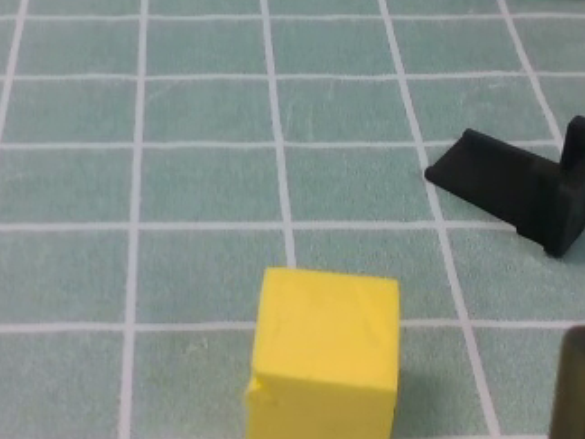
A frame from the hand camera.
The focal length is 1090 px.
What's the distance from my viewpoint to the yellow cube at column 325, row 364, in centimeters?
25.9 centimeters

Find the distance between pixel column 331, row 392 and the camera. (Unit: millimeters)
258 millimeters

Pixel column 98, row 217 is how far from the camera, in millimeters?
342 millimeters

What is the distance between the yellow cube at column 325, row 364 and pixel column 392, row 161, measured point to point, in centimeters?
12.4 centimeters

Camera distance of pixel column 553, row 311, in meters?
0.323 meters

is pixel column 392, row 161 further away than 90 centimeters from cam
Nope

